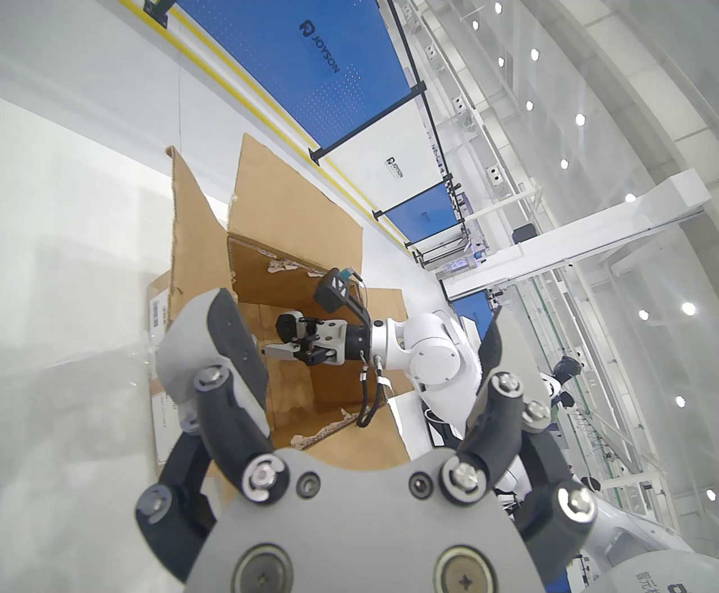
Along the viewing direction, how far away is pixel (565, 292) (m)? ~6.76 m.
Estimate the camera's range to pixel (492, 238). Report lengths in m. ~6.54 m.
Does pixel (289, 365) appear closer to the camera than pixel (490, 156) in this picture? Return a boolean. True
